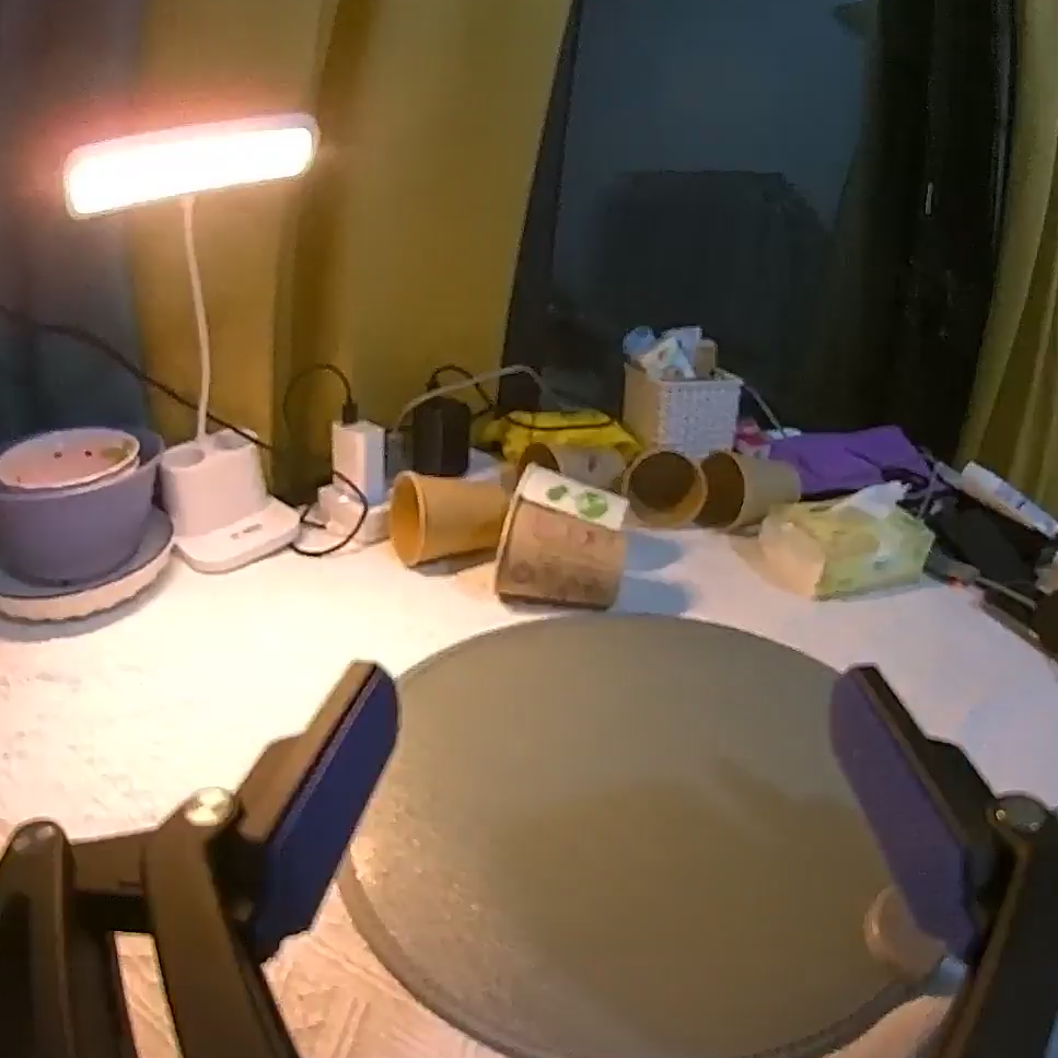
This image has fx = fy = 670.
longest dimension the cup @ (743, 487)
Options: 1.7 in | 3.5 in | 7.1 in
3.5 in
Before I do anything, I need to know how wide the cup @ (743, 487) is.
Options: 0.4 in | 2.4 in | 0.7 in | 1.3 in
2.4 in
